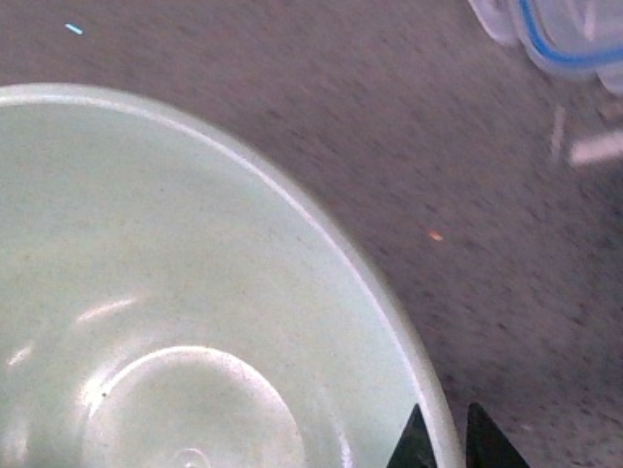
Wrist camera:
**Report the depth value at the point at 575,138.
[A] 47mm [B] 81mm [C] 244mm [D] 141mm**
C

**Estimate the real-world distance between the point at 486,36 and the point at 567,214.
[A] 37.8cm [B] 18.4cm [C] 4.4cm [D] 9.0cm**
D

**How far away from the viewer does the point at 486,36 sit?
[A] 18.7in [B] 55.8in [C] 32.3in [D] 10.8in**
D

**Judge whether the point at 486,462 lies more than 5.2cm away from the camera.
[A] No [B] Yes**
B

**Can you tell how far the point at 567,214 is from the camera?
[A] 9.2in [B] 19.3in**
A

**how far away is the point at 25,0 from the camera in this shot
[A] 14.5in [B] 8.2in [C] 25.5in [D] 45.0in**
A

